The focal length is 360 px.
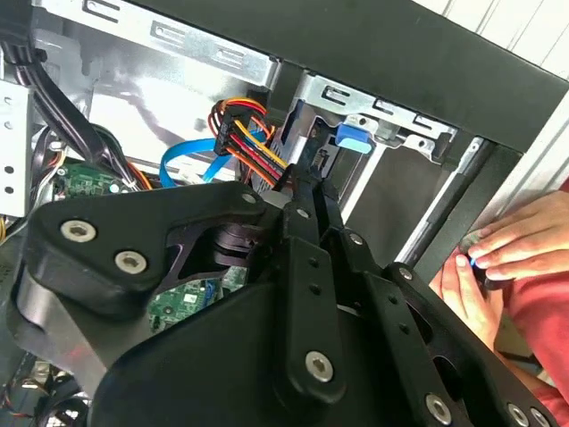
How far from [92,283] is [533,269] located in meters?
0.450

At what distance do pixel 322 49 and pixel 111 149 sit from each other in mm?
169

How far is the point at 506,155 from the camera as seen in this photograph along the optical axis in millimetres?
174

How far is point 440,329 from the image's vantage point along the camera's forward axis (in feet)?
0.331

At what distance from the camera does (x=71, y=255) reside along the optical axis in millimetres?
64

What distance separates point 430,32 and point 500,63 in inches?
1.46

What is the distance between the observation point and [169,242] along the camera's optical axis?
0.085m

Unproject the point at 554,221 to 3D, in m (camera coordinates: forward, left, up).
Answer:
(0.394, -0.303, -0.010)

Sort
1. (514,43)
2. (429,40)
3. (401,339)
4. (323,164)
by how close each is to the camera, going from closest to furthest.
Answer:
(401,339)
(429,40)
(323,164)
(514,43)

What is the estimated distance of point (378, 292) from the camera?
0.093 meters

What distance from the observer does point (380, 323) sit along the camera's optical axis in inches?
3.25

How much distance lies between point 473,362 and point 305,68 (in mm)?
114

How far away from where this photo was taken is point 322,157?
182 millimetres

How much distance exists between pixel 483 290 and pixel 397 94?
39.8 cm

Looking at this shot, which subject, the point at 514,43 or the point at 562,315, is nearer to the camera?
the point at 514,43

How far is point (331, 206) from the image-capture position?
0.142m

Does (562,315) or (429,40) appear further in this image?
(562,315)

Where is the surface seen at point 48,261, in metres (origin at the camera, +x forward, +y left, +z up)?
(0.064, 0.043, -0.009)

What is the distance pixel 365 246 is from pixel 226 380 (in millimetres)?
79

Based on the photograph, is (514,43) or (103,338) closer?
(103,338)

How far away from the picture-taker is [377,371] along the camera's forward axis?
7.6 cm

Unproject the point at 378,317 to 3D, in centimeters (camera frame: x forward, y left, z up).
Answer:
(8.5, -2.2, -2.5)

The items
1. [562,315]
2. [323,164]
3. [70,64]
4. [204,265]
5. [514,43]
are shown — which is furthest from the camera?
[562,315]
